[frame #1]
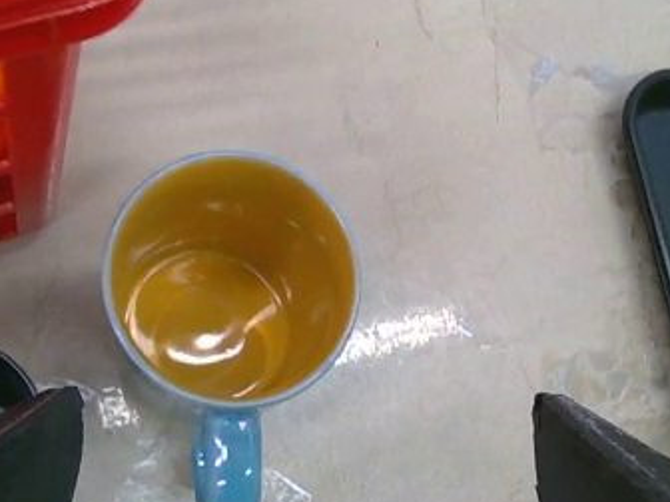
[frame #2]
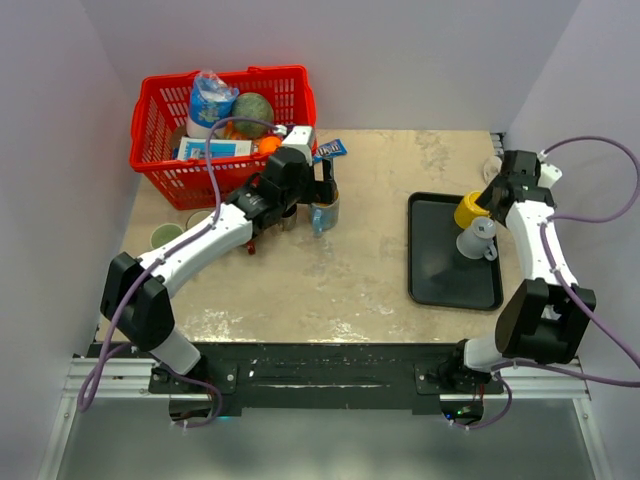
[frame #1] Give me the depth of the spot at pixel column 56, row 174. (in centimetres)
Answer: Roughly 27.8 centimeters.
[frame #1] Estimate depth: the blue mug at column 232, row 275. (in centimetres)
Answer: Roughly 35.8 centimeters.
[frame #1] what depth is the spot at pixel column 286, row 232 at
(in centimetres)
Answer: Roughly 30.6 centimeters.
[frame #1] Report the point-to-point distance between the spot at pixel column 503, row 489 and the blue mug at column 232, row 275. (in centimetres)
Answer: Roughly 16.7 centimeters.
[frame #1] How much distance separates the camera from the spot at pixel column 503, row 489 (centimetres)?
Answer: Roughly 37.4 centimeters.
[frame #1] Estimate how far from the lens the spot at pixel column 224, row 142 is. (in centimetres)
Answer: Roughly 38.5 centimeters.
